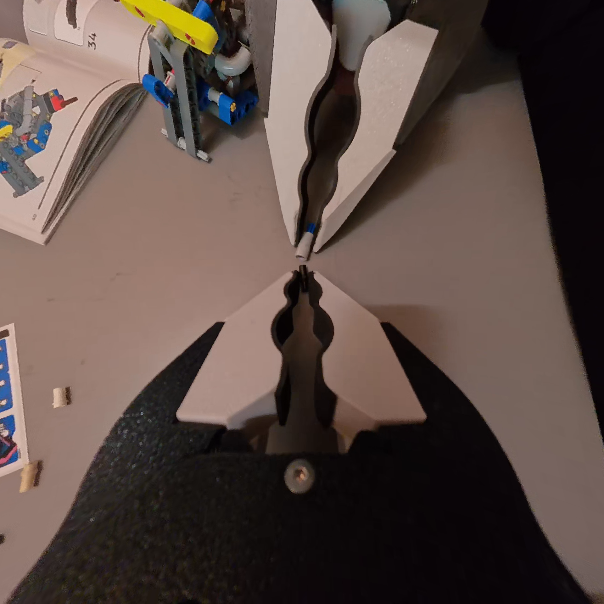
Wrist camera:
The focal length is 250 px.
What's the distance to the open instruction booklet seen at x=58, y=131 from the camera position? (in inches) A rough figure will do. 6 in from the camera.
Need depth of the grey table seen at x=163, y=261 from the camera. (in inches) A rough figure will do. 6 in, roughly.
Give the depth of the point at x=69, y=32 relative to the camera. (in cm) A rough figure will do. It's roughly 19 cm from the lens.
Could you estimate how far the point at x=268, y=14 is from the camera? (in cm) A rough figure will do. 10 cm.
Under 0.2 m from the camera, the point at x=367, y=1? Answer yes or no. yes
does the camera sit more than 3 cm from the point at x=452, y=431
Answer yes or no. yes
